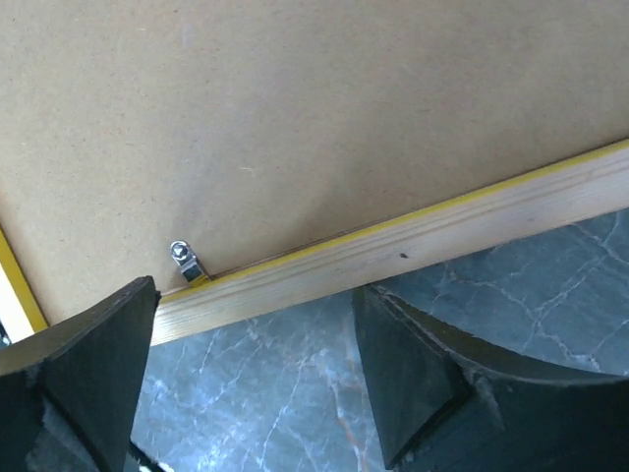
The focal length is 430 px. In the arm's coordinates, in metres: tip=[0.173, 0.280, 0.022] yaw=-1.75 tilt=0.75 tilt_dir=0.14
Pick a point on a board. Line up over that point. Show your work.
Board: pixel (240, 128)
Spot straight below the gripper: (258, 279)
Gap right in the picture ≈ -0.009 m
Gap up in the picture ≈ 0.054 m
Picture right, in the arm's axes = (cos(yaw), sin(yaw)) = (cos(-1.75), sin(-1.75)) = (-0.178, -0.984)
Picture up, in the arm's axes = (-sin(yaw), cos(yaw)) = (0.984, -0.178)
Move = gap right × picture right + gap up × picture up = -0.009 × (-0.178, -0.984) + 0.054 × (0.984, -0.178) = (0.055, -0.001) m
Goal = tip + move = (0.173, 0.280) + (0.055, -0.001) = (0.228, 0.279) m
Distance to move = √(0.055² + (-0.001)²) = 0.055 m
Lined up before the move (within 0.02 m)? 0.055 ≥ 0.02, so no
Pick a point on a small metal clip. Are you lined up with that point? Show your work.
Small metal clip: pixel (182, 255)
Spot straight below the gripper: (258, 279)
Gap right in the picture ≈ -0.034 m
Gap up in the picture ≈ 0.006 m
Picture right, in the arm's axes = (cos(yaw), sin(yaw)) = (cos(-1.75), sin(-1.75)) = (-0.178, -0.984)
Picture up, in the arm's axes = (-sin(yaw), cos(yaw)) = (0.984, -0.178)
Move = gap right × picture right + gap up × picture up = -0.034 × (-0.178, -0.984) + 0.006 × (0.984, -0.178) = (0.012, 0.032) m
Goal = tip + move = (0.173, 0.280) + (0.012, 0.032) = (0.185, 0.312) m
Distance to move = √(0.012² + 0.032²) = 0.034 m
Lined up (within 0.02 m)? 0.034 ≥ 0.02, so no
